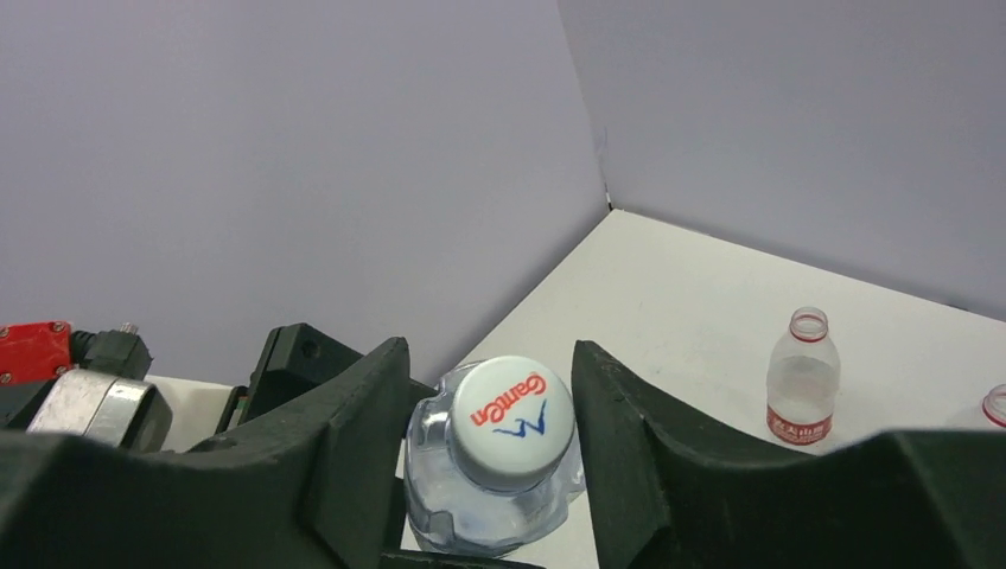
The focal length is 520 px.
| depth order the red-lettered label located at x=794, y=433 vs the white Ganten cap - farther | red-lettered label |
| measured distance the red-lettered label located at x=794, y=433 to the white Ganten cap located at x=511, y=409 (inches) | 21.6 |
| the white Ganten cap real width (inches) | 1.2 |
